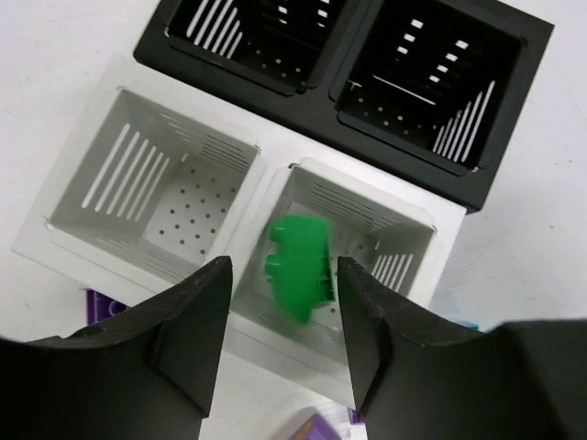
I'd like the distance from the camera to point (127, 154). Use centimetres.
Maybe 20.1 cm.
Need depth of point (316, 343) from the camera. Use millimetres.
The depth is 181 mm.
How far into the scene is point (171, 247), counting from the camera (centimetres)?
That's 26.9 cm.
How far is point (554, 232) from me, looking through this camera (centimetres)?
It's roughly 30.3 cm from the lens.
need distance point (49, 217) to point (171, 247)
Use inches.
About 4.3 in.
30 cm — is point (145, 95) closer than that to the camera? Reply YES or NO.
YES
